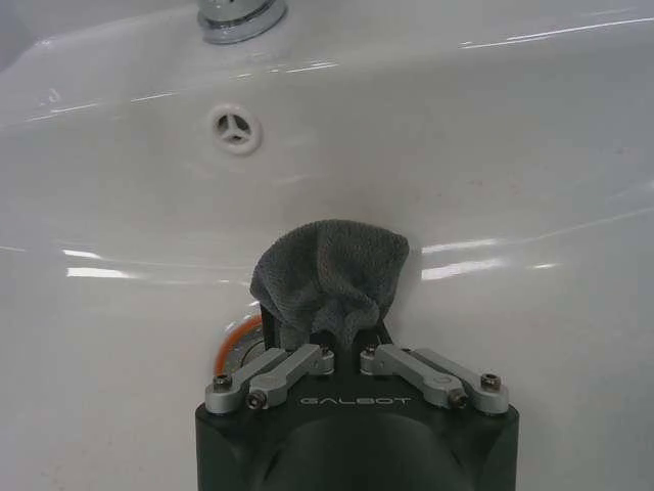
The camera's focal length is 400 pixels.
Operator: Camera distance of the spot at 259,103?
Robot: 213 mm
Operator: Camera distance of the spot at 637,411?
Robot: 189 mm
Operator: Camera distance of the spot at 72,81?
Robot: 257 mm
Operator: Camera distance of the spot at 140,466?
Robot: 243 mm
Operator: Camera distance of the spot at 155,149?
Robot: 242 mm
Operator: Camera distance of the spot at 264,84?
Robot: 209 mm
